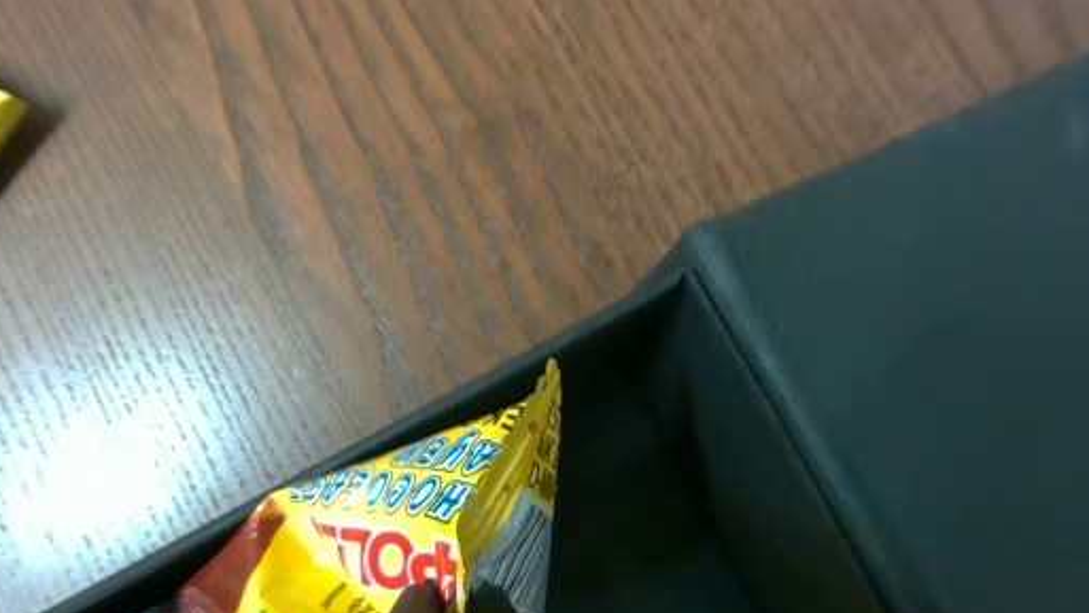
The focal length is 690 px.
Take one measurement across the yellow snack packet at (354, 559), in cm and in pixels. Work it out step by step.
True span ~ 5.6 cm
Edge pixels: (213, 559), (546, 559)
Apparent span = 546 - 213 = 333 px
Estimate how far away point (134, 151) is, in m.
0.202
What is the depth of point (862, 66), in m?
0.189
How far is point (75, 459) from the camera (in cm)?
19.6
